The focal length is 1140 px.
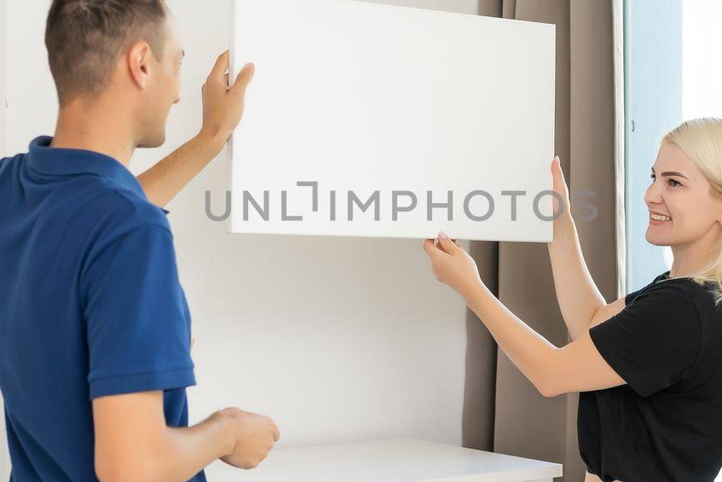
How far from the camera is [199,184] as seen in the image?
2.52 metres

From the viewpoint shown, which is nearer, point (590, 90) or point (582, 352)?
point (582, 352)

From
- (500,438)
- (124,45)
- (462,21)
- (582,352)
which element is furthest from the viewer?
(500,438)

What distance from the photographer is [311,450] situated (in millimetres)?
2530

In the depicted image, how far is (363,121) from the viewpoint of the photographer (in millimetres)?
2127

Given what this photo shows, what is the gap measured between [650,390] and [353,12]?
863 mm

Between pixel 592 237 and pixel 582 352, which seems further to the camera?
pixel 592 237

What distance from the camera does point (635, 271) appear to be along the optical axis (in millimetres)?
2651

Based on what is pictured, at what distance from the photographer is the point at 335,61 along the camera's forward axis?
209cm

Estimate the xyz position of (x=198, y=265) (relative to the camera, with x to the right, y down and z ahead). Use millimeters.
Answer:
(-358, 54, 2536)

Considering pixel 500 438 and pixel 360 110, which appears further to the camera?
pixel 500 438

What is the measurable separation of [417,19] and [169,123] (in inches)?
24.4

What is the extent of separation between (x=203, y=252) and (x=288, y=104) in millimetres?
606

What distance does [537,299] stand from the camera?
8.74 ft

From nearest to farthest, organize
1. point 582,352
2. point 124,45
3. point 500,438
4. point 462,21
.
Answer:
point 124,45, point 582,352, point 462,21, point 500,438

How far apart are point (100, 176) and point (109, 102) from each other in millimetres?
119

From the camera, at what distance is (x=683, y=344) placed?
71.4 inches

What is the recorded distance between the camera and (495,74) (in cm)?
225

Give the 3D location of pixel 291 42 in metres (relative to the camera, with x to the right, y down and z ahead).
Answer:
(-0.12, -0.36, 2.04)

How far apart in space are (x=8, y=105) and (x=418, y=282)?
1.07 meters

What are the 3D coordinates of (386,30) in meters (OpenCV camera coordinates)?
(0.05, -0.40, 2.14)

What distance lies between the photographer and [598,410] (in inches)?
77.6

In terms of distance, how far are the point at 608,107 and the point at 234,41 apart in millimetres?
954
